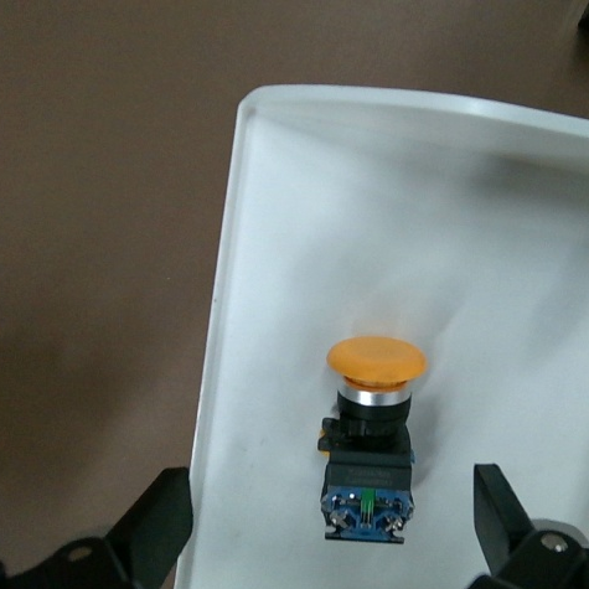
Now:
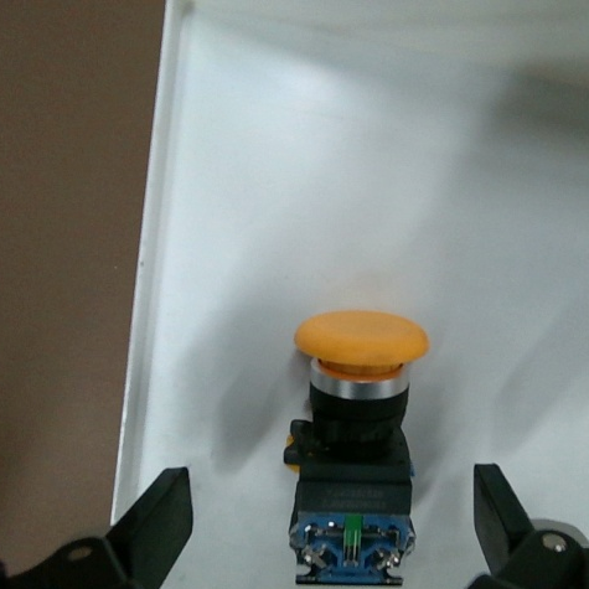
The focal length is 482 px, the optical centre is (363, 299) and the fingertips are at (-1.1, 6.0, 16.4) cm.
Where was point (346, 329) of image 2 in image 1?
[364, 353]
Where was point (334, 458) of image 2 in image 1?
[355, 447]
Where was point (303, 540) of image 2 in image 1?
[330, 506]
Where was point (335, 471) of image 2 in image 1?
[355, 457]
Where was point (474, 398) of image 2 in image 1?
[464, 404]
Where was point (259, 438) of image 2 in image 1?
[299, 429]
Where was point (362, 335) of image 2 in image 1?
[377, 356]
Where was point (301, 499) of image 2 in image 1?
[330, 476]
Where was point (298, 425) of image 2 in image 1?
[328, 422]
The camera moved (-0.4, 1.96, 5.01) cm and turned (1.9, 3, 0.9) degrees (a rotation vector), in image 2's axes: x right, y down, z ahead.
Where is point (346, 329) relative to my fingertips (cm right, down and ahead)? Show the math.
In image 1: (364, 353)
Lens distortion: small
Without the rotation = (364, 353) rotated by (-1.9, -3, -0.9) degrees = (340, 370)
Disparity in y = 370 − 329 = 41 px
Pixels from centre = 370 − 299 = 71 px
Depth = (focal length × move down − pixels from centre × move ahead) / disparity = (482 × 1.96 − 71 × 5.01) / 41 = (944.72 − 355.71) / 41 = 589.01 / 41 = 14.4 cm
Right of the camera = (x − centre x) × depth / focal length = (346 − 363) × 14.4 / 482 = -0.5 cm
Down from the camera = (y − centre y) × depth / focal length = (329 − 299) × 14.4 / 482 = 0.9 cm
From the fingertips = (right, down, depth) − fingertips = (-0.5, 0.9, 14.4) − (-1.1, 6.0, 16.4) = (0.6, -5.1, -2.0) cm
Between the fingers? no
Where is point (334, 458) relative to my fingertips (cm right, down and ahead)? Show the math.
In image 1: (355, 447)
Lens distortion: small
Without the rotation = (355, 447) rotated by (-1.9, -3, -0.9) degrees = (332, 465)
Disparity in y = 465 − 458 = 7 px, too small to triangulate
Depth by eye ≈ 14.8 cm
Right of the camera = (x − centre x) × depth / focal length = (334 − 363) × 14.8 / 482 = -0.9 cm
Down from the camera = (y − centre y) × depth / focal length = (458 − 299) × 14.8 / 482 = 4.9 cm
From the fingertips = (right, down, depth) − fingertips = (-0.9, 4.9, 14.8) − (-1.1, 6.0, 16.4) = (0.2, -1.1, -1.6) cm
Between the fingers? maybe
